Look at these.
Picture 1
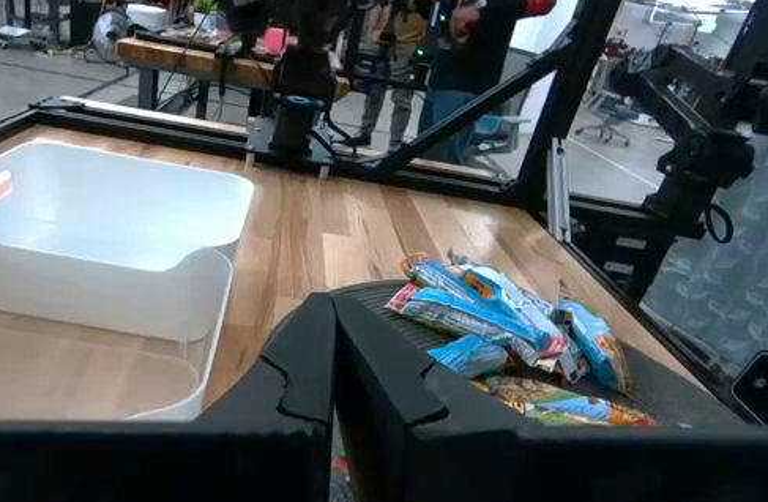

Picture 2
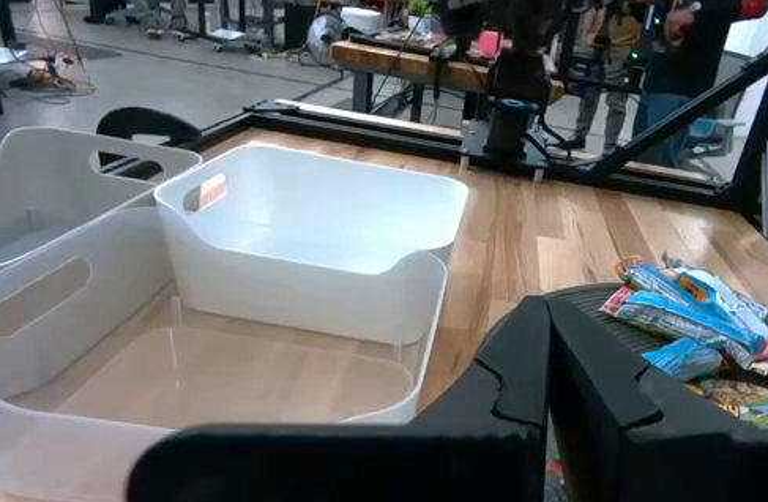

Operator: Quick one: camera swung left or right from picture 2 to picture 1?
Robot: right
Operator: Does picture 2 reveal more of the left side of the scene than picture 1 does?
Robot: yes
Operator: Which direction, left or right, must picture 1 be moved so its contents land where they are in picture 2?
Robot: right
